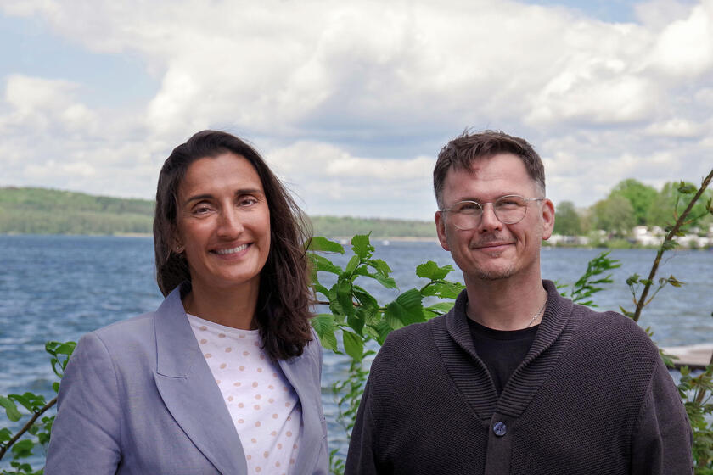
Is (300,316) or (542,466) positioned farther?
(300,316)

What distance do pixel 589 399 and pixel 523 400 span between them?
203mm

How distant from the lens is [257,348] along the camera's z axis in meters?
2.73

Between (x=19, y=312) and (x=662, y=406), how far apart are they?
3854cm

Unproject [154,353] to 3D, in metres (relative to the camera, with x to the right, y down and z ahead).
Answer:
(-0.67, 0.38, 2.43)

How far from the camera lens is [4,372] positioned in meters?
17.6

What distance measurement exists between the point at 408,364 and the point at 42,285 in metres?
57.0

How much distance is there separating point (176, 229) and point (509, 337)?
4.03 feet

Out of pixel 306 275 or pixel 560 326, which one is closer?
pixel 560 326

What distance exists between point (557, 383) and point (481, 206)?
24.7 inches

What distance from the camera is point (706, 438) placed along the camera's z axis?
3.29m

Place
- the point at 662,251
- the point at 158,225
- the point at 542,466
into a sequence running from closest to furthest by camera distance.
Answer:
the point at 542,466 < the point at 158,225 < the point at 662,251

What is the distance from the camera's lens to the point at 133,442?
224 cm

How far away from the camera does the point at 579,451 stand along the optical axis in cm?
225

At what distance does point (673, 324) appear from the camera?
35.3 meters

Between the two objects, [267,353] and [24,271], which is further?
[24,271]

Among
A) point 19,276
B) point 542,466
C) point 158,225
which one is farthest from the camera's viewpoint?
point 19,276

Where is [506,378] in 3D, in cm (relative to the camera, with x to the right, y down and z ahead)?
(49, 46, 239)

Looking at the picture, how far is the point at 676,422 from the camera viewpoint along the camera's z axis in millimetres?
2213

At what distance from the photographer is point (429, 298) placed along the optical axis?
3.71 meters

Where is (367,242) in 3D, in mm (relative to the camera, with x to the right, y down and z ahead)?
(46, 20, 3203)

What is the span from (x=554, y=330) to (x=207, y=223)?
1.22 metres

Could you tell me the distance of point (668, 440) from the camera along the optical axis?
7.21ft
